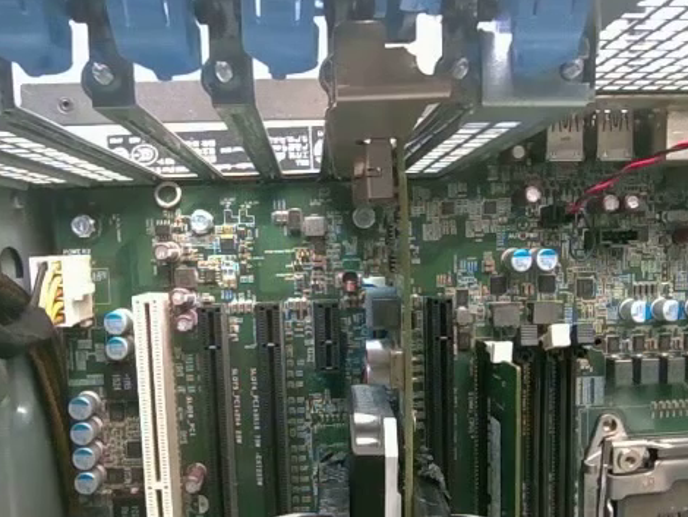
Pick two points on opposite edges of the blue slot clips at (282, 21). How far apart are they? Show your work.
Actual size ~ 1.1 cm
Edge pixels: (242, 21), (313, 21)
Size in the image = 313 - 242 = 71 px
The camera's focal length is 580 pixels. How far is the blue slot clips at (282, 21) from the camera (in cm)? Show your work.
Distance from the camera = focal length * actual size / size in the image = 580 * 1.1 / 71 = 9.0 cm
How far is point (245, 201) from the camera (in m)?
0.206
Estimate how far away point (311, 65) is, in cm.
9.4
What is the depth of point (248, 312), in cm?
20.9
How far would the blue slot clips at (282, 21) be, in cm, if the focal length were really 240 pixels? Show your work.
Distance from the camera = focal length * actual size / size in the image = 240 * 1.1 / 71 = 3.7 cm
